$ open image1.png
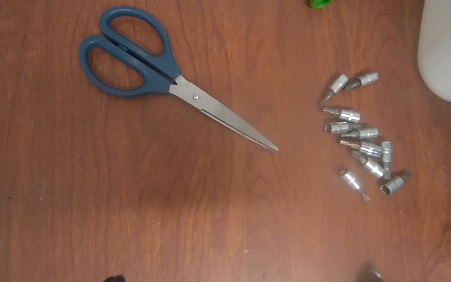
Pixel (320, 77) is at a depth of 22.1 cm.
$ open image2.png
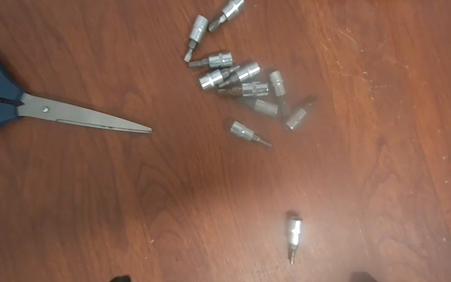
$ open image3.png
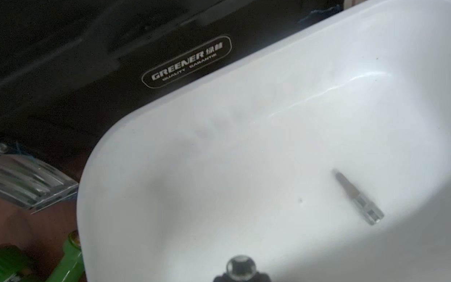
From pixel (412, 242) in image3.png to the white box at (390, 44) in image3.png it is 12.9 cm.
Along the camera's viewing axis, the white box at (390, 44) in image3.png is 16.6 cm out.
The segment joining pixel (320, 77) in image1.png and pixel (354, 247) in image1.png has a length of 14.6 cm.
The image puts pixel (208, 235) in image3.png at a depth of 18.8 cm.
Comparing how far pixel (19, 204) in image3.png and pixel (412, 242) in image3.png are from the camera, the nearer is pixel (412, 242) in image3.png.
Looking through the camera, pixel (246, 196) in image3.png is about 18.8 cm away.
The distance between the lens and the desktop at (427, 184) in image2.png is 18.9 cm.
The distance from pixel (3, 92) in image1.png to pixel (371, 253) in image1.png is 31.6 cm.
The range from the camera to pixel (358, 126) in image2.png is 19.3 cm.
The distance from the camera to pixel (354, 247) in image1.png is 20.6 cm.
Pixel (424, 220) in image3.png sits 15.5 cm from the camera.
